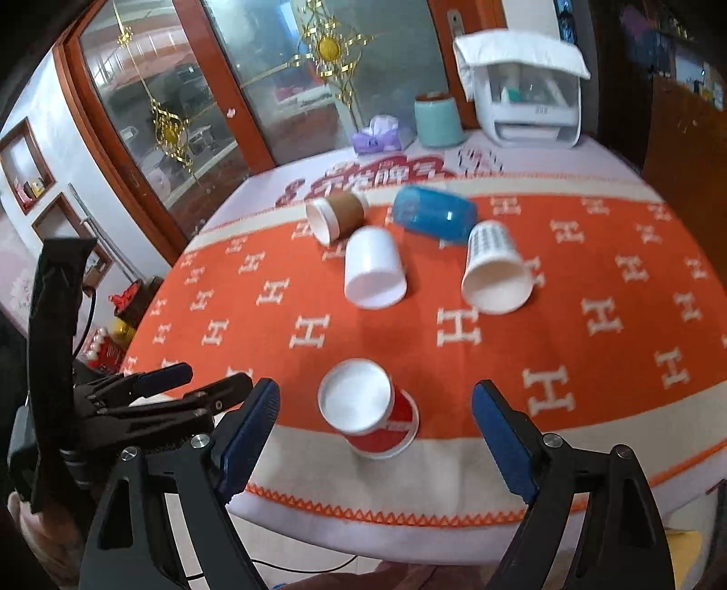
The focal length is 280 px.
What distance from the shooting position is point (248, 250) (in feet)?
1.666

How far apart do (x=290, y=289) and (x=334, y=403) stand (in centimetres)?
24.8

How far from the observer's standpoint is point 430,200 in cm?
35.2

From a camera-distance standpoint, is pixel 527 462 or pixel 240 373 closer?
pixel 527 462

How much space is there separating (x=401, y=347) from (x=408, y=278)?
0.099 meters

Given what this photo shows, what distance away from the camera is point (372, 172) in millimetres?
582

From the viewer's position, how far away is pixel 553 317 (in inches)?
10.35

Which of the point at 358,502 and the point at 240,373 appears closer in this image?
the point at 240,373

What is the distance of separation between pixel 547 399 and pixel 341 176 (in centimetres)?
61.1

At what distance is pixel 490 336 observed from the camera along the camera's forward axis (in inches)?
10.74

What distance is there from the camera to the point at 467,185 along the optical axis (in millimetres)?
456

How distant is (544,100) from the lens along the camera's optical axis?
42.0 centimetres

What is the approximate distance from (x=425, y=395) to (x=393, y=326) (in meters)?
0.091

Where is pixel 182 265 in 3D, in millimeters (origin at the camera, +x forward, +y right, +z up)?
(579, -484, 115)

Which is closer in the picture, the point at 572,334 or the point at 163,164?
the point at 572,334

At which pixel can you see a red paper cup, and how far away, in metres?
(370,419), 0.177 metres

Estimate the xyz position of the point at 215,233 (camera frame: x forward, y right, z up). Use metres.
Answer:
(0.627, -0.416, 0.203)

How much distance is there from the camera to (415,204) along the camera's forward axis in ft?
1.177
